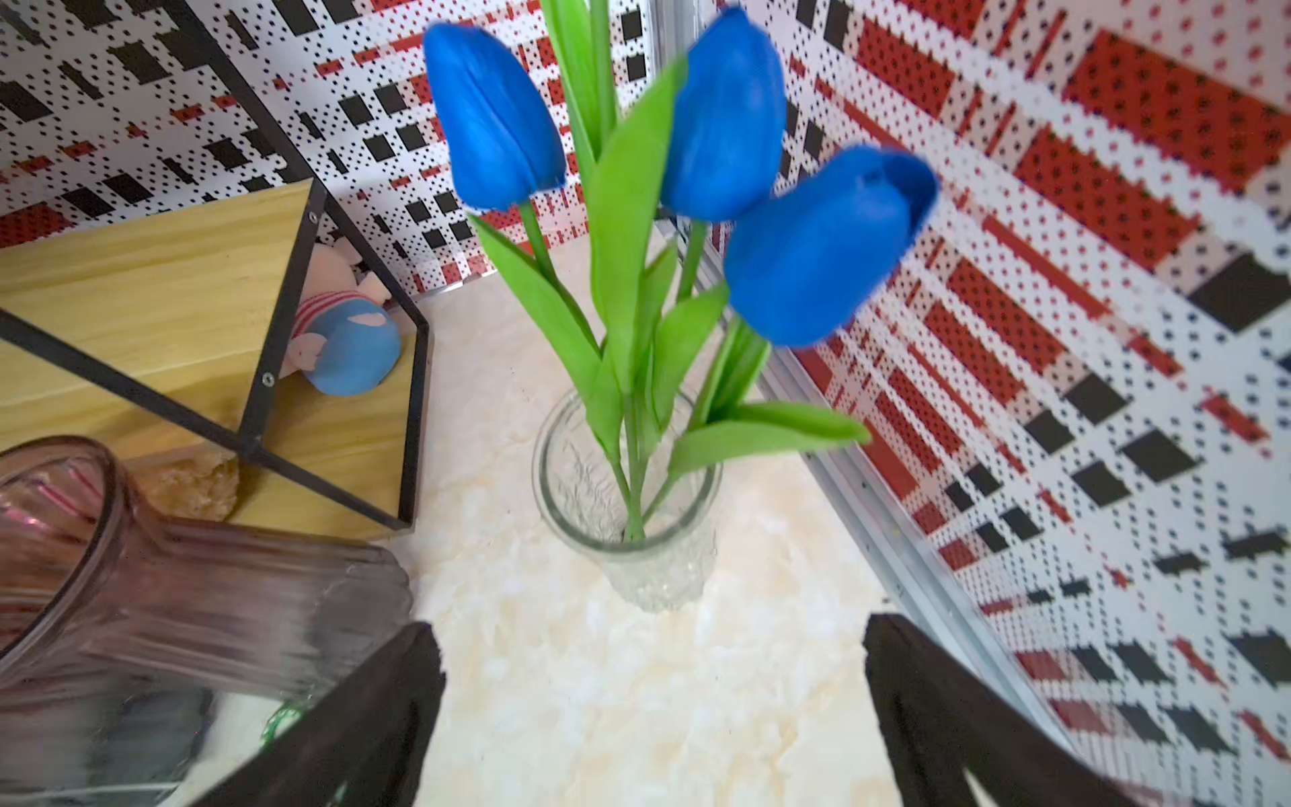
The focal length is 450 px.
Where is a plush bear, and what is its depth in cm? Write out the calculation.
Position in the image: (343, 348)
Edge pixels: (332, 394), (362, 278)
Span in the image = sqrt((362 - 332)**2 + (394 - 278)**2) = 120 px
Real span ~ 11.2 cm
Distance from the camera = focal length * real span / span in the image = 450 * 11.2 / 120 = 42.0 cm
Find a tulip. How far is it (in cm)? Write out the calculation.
Position in the image: (817, 245)
Edge pixels: (789, 192), (876, 286)
Span in the image = sqrt((876 - 789)**2 + (286 - 192)**2) = 128 px
Real span ~ 2.7 cm
Distance from the camera = focal length * real span / span in the image = 450 * 2.7 / 128 = 9.5 cm
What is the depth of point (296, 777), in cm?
6.2
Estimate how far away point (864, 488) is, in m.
0.40
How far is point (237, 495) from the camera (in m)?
0.40
